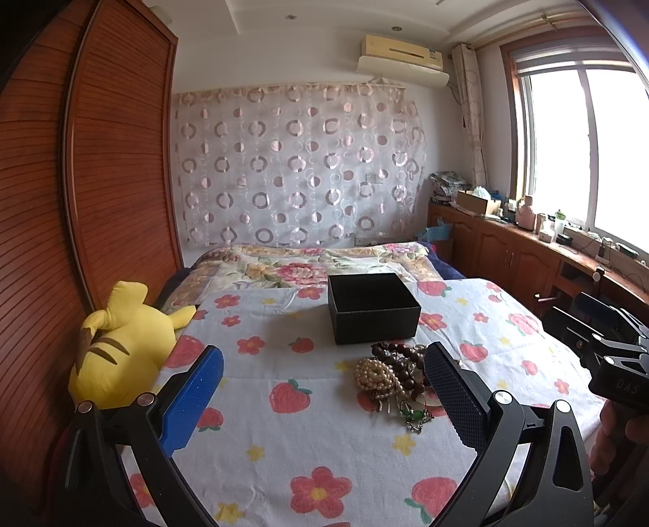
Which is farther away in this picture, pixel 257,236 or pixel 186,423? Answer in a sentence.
Pixel 257,236 is the more distant one.

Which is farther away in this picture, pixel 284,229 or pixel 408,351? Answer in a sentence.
Pixel 284,229 is the more distant one.

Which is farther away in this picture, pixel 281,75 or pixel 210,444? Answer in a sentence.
Pixel 281,75 is the more distant one.

